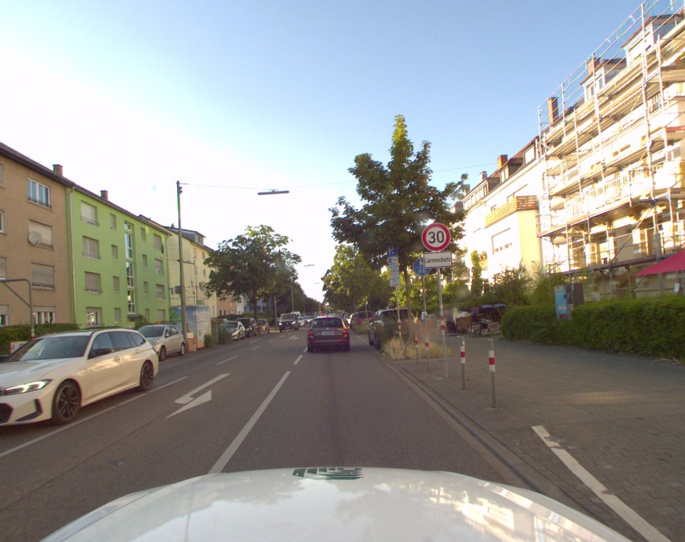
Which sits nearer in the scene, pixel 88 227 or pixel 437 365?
pixel 437 365

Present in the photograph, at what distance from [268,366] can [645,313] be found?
9.37 m

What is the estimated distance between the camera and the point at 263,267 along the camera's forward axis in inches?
1570

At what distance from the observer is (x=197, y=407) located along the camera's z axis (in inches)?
266

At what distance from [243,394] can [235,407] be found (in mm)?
1220

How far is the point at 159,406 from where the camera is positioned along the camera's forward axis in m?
6.94

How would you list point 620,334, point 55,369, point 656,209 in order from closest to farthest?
point 55,369 < point 620,334 < point 656,209

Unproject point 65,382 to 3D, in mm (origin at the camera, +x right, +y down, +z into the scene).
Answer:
(-4348, 1720, 6257)

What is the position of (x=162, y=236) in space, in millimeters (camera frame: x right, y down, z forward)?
(-20646, -3771, 47459)

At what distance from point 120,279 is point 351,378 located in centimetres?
3407

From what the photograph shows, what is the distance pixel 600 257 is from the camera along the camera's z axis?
20.7 metres

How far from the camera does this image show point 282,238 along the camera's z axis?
41.7m

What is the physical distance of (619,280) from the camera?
19.1m

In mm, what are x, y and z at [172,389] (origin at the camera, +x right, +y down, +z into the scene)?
(-3675, 2515, 8659)

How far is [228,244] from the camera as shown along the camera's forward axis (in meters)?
43.1

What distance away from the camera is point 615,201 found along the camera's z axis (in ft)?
57.9

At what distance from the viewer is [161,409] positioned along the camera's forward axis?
21.7ft

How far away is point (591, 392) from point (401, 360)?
21.0 feet

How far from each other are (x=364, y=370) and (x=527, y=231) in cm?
2218

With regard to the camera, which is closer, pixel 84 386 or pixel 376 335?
pixel 84 386

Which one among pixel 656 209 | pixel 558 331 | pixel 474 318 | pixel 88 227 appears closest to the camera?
pixel 558 331

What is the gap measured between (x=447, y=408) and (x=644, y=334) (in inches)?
230
